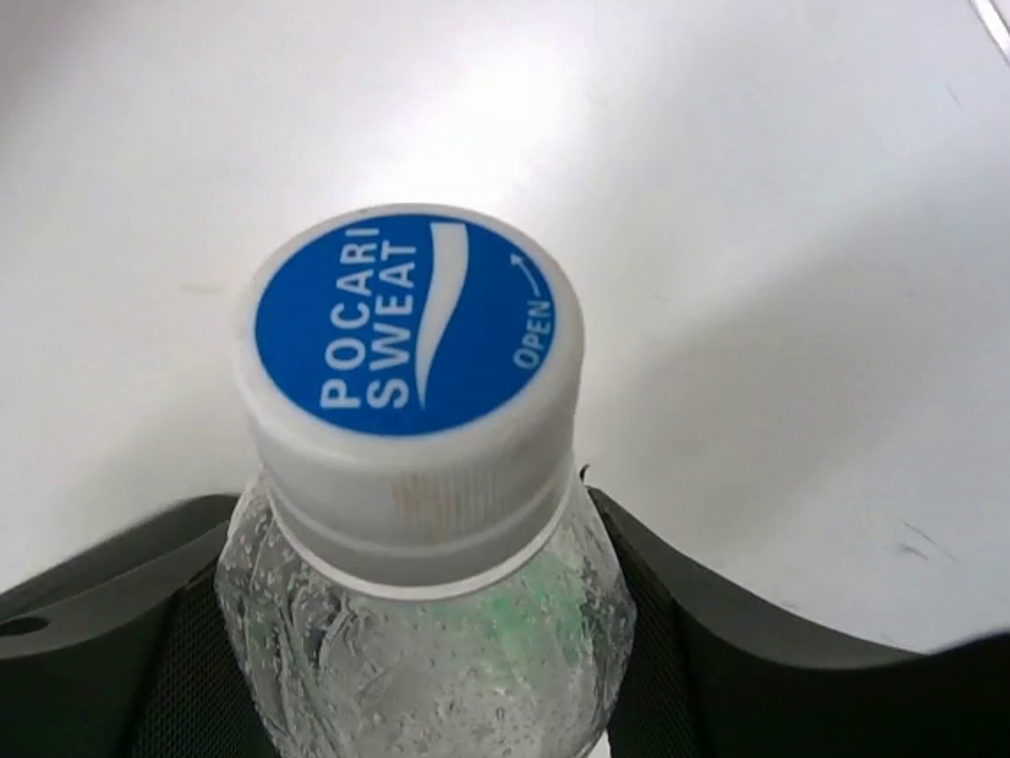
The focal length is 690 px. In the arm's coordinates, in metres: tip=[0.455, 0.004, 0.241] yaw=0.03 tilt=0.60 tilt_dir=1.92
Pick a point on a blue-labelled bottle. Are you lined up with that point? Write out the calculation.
Blue-labelled bottle: at (483, 621)
Going straight down, the gripper lands at: (441, 501)
Offset right in the image ≈ 0.019 m
Offset up in the image ≈ 0.005 m, after correcting for the viewing angle (in raw pixels, the point is below the landing spot)
Image right, in the arm's axes = (cos(yaw), sin(yaw)) = (cos(0.03), sin(0.03)) = (1.000, 0.030)
Image up, in the arm's axes = (-sin(yaw), cos(yaw)) = (-0.030, 1.000)
Move = offset right · image right + offset up · image up = 0.019 · (1.000, 0.030) + 0.005 · (-0.030, 1.000) = (0.019, 0.006) m
Goal = tip + move = (0.455, 0.004) + (0.019, 0.006) = (0.474, 0.010) m
Distance to move = √(0.019² + 0.006²) = 0.01992 m
Lined up (within 0.02 m)? 0.01992 < 0.02, so yes
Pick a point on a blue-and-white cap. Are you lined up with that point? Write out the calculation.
Blue-and-white cap: at (453, 431)
Going straight down, the gripper lands at: (441, 501)
Offset right in the image ≈ 0.017 m
Offset up in the image ≈ 0.039 m
Image right, in the arm's axes = (cos(yaw), sin(yaw)) = (cos(0.03), sin(0.03)) = (1.000, 0.030)
Image up, in the arm's axes = (-sin(yaw), cos(yaw)) = (-0.030, 1.000)
Move = offset right · image right + offset up · image up = 0.017 · (1.000, 0.030) + 0.039 · (-0.030, 1.000) = (0.016, 0.040) m
Goal = tip + move = (0.455, 0.004) + (0.016, 0.040) = (0.471, 0.044) m
Distance to move = √(0.016² + 0.040²) = 0.043 m
Lined up (within 0.02 m)? 0.043 ≥ 0.02, so no
